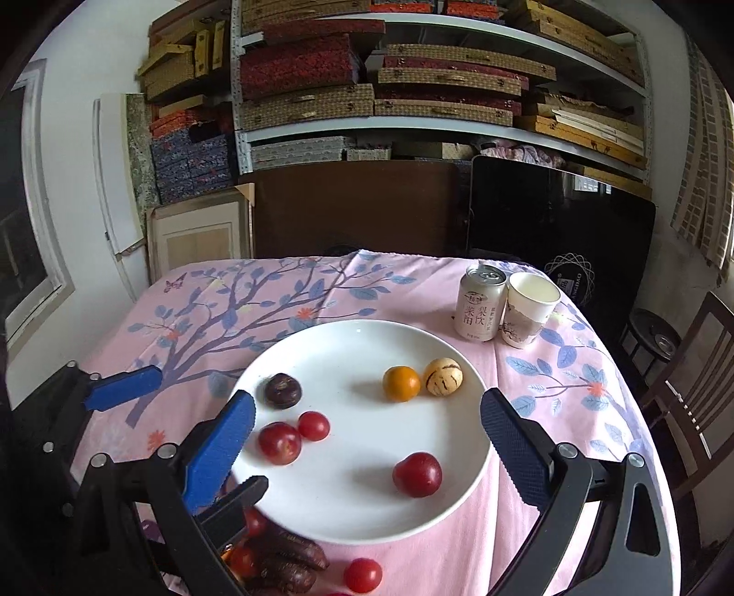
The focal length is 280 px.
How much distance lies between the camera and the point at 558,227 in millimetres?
887

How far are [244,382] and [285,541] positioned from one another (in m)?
0.174

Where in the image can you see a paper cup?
[528,309]

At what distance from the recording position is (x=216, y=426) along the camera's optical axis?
0.082 meters

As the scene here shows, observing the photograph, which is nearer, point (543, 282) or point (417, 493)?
point (417, 493)

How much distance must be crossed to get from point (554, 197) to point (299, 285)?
0.973 m

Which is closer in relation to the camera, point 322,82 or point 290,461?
point 290,461

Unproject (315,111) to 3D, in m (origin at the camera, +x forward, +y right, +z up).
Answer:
(0.858, -0.201, 0.760)

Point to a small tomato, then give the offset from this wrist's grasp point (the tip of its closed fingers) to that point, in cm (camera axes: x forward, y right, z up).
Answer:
(313, 426), offset (10.9, -5.1, -6.6)

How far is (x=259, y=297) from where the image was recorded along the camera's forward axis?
18.49 inches

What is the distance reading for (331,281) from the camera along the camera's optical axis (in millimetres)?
489

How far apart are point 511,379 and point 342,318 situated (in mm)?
248

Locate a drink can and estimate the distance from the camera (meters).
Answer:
[480,304], 0.330 meters

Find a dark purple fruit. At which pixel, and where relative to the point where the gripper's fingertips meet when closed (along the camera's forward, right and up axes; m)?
(283,390), offset (0.147, -0.089, -0.044)

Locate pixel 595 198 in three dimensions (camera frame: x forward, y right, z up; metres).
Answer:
(0.789, 0.903, 0.456)

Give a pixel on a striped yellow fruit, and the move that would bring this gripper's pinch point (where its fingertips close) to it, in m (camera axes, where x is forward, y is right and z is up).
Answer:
(443, 376), offset (0.143, 0.073, -0.028)

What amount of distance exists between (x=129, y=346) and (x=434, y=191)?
105.0 cm

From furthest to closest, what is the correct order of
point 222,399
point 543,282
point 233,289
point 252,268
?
point 252,268 → point 233,289 → point 543,282 → point 222,399

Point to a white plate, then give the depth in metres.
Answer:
(349, 349), 0.344 metres

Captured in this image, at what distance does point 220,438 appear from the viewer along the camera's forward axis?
0.263 feet

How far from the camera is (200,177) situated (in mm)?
1093

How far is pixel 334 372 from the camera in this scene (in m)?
0.322

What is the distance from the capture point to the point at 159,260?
1131 mm
